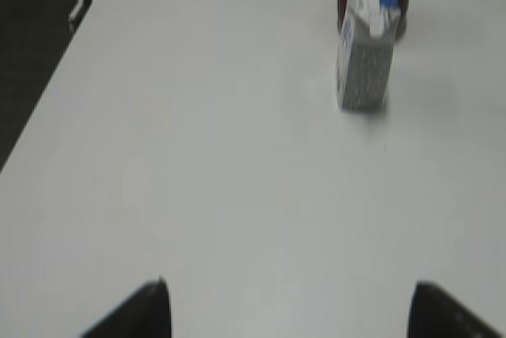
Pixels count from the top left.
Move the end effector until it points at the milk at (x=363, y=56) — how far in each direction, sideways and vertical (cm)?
right by 6.1 cm and up by 4.1 cm

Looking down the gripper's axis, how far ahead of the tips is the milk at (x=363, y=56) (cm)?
28.4 cm

